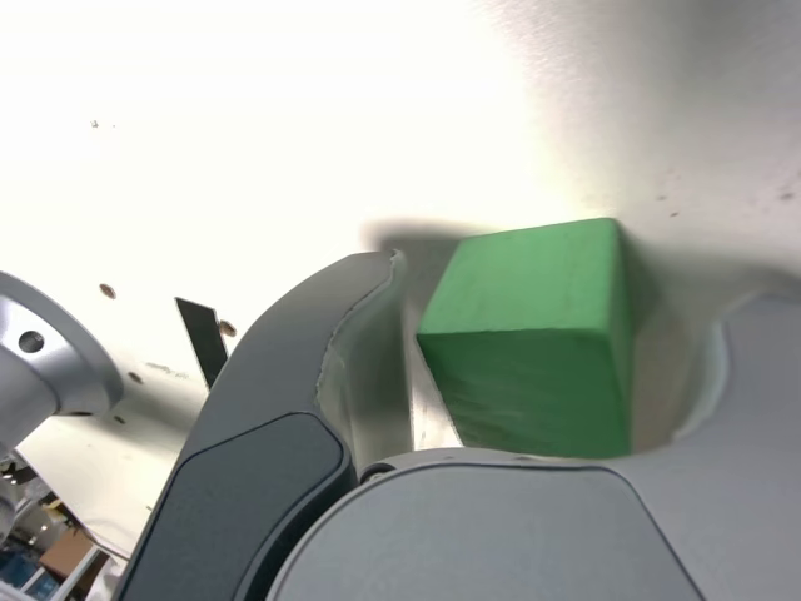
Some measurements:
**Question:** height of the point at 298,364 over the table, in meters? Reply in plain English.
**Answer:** Relative to the table, the height of the point at 298,364 is 0.066 metres.

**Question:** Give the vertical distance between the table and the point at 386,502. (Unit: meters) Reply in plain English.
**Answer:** The point at 386,502 is 0.086 metres above the table.

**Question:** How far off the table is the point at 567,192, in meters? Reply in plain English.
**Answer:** Measured up from the table, the point at 567,192 is at 0.000 metres.

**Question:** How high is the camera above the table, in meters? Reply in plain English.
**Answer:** The camera is 0.112 metres above the table.

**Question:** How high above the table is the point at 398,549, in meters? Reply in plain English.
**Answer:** Measured up from the table, the point at 398,549 is at 0.091 metres.

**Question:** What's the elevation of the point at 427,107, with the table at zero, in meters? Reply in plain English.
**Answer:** The point at 427,107 is 0.000 metres above the table.

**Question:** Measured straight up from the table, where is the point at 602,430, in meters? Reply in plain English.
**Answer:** The point at 602,430 is 0.041 metres above the table.

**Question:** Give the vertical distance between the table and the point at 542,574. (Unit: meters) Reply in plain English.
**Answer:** The point at 542,574 is 0.090 metres above the table.

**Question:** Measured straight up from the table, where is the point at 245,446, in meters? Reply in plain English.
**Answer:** Measured up from the table, the point at 245,446 is at 0.083 metres.

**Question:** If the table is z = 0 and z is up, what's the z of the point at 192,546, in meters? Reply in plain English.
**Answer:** Relative to the table, the height of the point at 192,546 is 0.097 metres.

